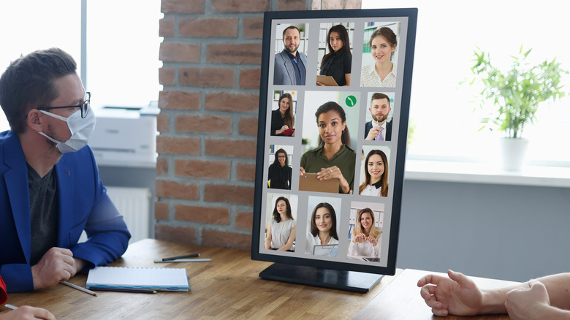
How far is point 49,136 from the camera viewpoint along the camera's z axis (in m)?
1.39

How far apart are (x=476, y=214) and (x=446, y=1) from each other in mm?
1120

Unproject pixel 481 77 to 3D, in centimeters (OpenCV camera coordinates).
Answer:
(97, -41, 248)

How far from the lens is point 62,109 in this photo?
1.39 m

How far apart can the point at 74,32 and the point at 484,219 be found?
261 cm

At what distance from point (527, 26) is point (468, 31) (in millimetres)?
286

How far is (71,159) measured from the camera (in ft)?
4.94

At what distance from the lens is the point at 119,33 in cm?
305

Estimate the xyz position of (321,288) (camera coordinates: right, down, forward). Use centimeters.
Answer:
(9, 32, 126)

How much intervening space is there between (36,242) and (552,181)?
207 cm

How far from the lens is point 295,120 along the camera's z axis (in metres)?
1.34

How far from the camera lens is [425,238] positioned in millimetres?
2533

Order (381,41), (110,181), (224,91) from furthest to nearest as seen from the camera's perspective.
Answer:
(110,181) > (224,91) > (381,41)

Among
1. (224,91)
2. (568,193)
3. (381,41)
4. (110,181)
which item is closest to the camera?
(381,41)

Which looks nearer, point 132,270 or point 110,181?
point 132,270

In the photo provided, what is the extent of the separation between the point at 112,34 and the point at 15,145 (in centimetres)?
188

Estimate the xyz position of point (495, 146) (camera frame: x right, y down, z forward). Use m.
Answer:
(1.04, -0.07, 2.48)

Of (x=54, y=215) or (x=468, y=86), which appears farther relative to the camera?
(x=468, y=86)

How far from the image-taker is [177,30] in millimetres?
1723

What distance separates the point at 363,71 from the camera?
1.28 metres

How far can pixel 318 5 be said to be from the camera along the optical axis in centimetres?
160

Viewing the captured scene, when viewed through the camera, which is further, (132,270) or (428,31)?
(428,31)

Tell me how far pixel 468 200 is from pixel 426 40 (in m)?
0.87
